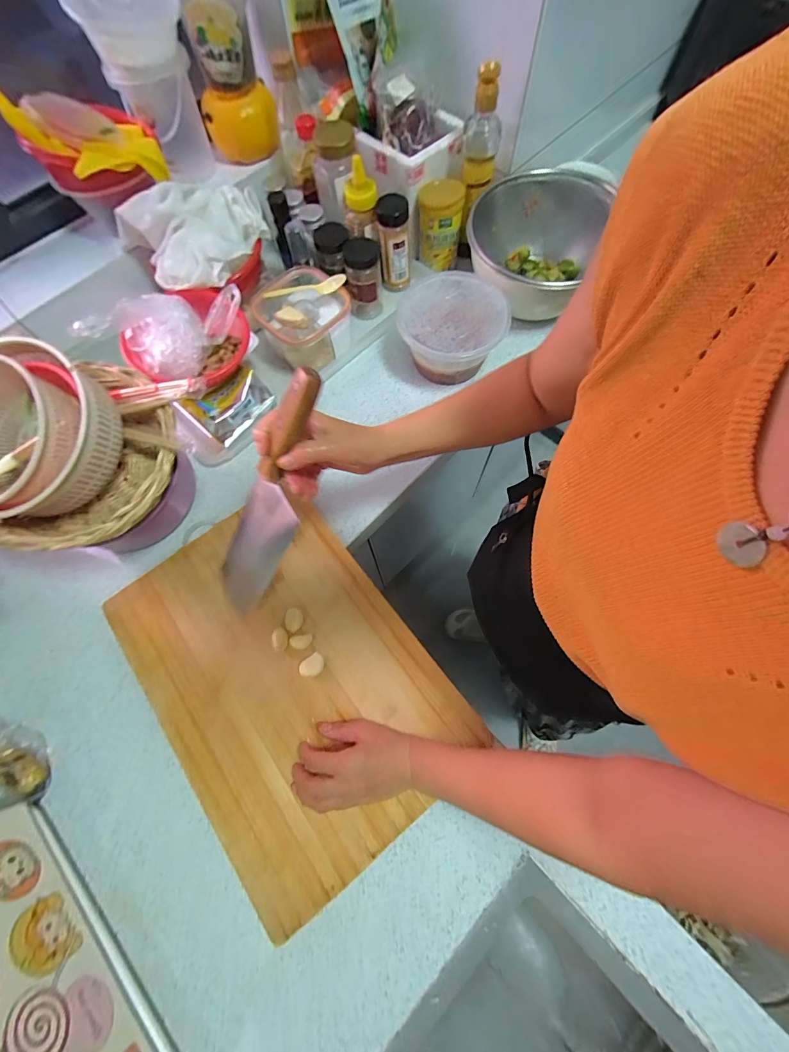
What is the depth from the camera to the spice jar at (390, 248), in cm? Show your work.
Edges: (391, 193), (395, 291)
Actual size across the line of sight ≈ 17.3 cm
Size in pixels = √((395 - 391)² + (291 - 193)²) = 98 px
Focal length ≈ 380 px
Distance = focal length · actual size / size in pixels = 380 · 17.3 / 98 = 67.1 cm
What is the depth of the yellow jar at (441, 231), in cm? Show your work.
Edges: (441, 178), (441, 271)
Actual size across the line of sight ≈ 16.6 cm
Size in pixels = 271 - 178 = 93 px
Distance = focal length · actual size / size in pixels = 380 · 16.6 / 93 = 67.8 cm
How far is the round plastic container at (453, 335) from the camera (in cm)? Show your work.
Edges: (395, 322), (511, 322)
Actual size across the line of sight ≈ 19.0 cm
Size in pixels = 511 - 395 = 116 px
Distance = focal length · actual size / size in pixels = 380 · 19.0 / 116 = 62.2 cm
